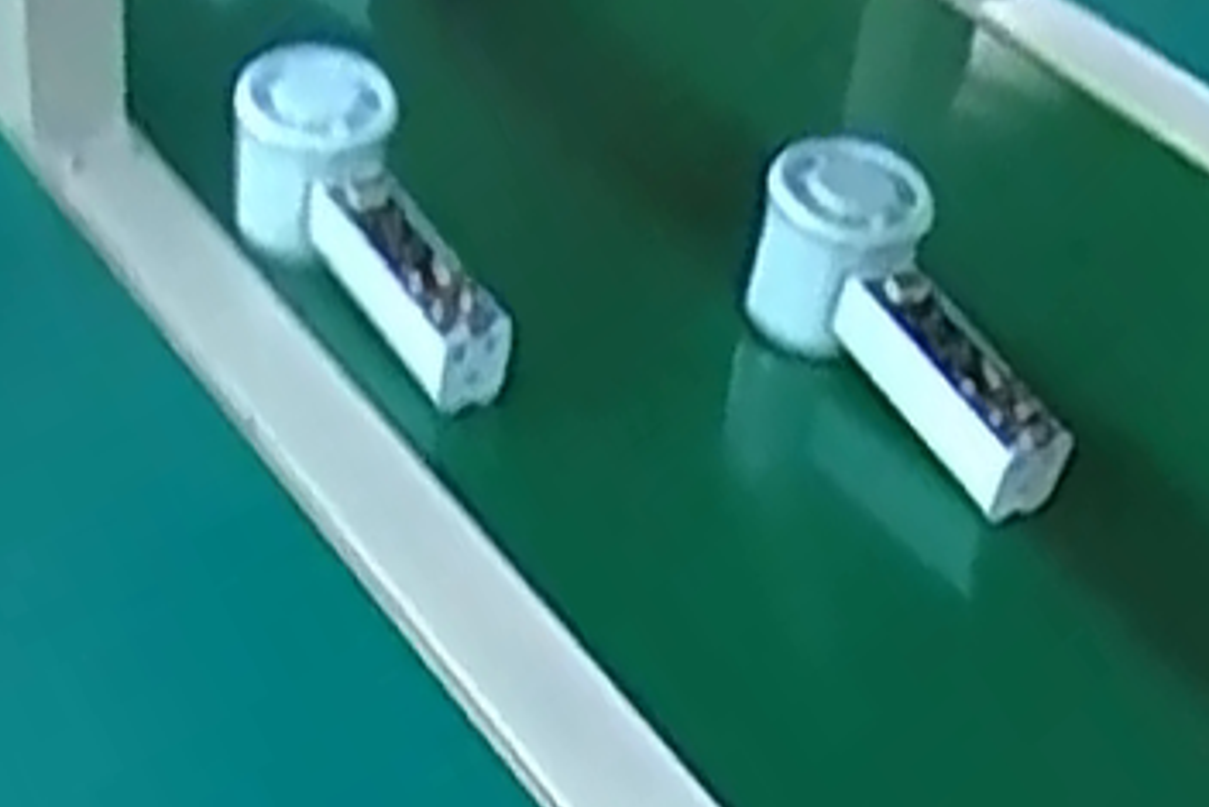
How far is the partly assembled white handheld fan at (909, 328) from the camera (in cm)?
74.0
